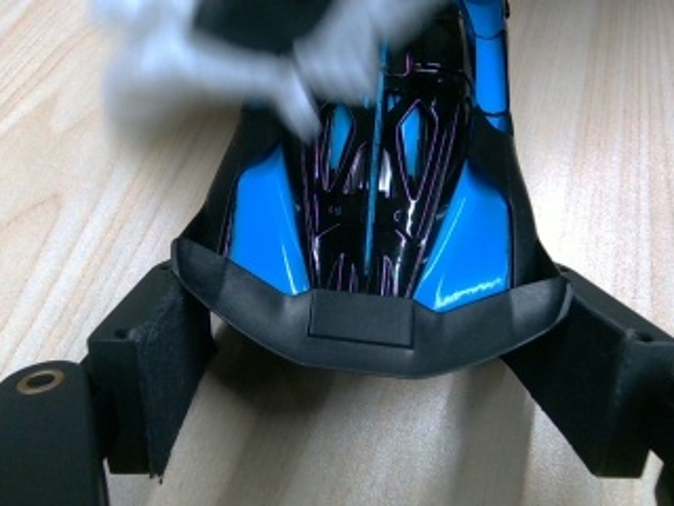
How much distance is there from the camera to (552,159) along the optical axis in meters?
0.130

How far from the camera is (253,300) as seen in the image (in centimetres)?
6.9

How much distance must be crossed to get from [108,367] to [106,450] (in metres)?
0.013

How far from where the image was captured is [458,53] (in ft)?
0.299

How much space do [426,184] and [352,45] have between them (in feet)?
0.092

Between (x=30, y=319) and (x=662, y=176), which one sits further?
(x=662, y=176)

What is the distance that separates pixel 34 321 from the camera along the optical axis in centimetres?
10.7

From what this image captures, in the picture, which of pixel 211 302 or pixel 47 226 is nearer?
pixel 211 302

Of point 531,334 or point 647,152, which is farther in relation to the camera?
point 647,152

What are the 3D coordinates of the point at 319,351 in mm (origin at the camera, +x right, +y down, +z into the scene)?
(-3, 14, 66)

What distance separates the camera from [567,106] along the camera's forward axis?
0.139 m

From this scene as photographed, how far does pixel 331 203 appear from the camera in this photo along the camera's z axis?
0.259 feet

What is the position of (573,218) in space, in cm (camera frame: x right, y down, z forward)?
(6.2, -0.9, 12.2)

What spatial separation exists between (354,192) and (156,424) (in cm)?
4.9

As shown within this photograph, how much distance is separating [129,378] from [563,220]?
0.109 meters

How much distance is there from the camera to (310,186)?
8.1 centimetres

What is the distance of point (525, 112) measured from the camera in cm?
13.8

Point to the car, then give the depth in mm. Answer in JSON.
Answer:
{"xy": [365, 211], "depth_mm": 78}
